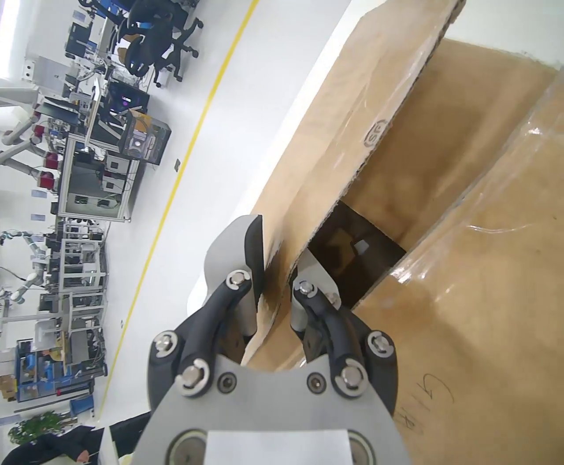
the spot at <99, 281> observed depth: 4.02 m
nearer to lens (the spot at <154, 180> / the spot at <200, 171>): The spot at <200, 171>
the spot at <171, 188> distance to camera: 2.24 m
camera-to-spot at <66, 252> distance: 3.97 m
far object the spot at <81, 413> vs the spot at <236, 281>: The spot at <81, 413>
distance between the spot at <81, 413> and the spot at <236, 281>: 6.68 m
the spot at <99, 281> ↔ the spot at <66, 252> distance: 0.89 m
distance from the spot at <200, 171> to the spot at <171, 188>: 0.60 m
